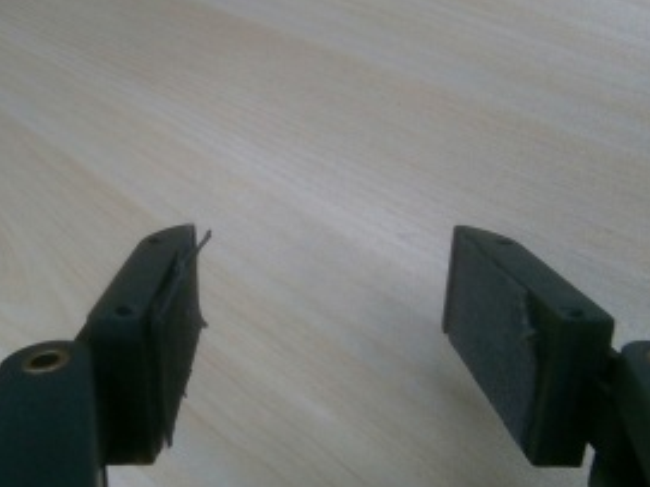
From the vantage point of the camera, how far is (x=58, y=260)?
169 mm

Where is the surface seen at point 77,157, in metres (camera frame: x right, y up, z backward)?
(-0.092, 0.032, -0.185)

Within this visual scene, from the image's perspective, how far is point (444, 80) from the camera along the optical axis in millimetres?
165

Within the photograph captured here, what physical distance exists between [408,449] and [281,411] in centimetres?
3.3

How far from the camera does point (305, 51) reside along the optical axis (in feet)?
0.60

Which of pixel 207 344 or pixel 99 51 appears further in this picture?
pixel 99 51

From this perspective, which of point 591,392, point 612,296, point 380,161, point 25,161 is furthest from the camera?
point 25,161

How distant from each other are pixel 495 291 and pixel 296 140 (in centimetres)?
9.9

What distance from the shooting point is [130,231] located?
167 millimetres

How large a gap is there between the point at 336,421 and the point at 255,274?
1.84 inches

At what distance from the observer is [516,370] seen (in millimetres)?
80

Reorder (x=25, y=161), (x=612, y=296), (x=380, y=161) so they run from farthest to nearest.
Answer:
(x=25, y=161) → (x=380, y=161) → (x=612, y=296)

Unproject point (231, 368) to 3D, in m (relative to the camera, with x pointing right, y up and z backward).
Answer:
(-0.026, -0.034, -0.143)

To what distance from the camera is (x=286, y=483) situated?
5.08 inches

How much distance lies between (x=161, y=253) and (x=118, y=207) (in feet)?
0.32

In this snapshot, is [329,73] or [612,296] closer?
[612,296]

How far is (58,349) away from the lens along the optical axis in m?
0.07

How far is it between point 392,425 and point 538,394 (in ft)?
0.20

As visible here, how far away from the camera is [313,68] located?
0.18 m

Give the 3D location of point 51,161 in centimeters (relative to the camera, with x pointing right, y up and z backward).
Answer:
(-10.4, 3.1, -18.7)

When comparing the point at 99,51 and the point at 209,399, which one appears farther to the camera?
the point at 99,51

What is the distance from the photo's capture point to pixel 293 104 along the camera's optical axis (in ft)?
0.57

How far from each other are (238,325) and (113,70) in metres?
0.12
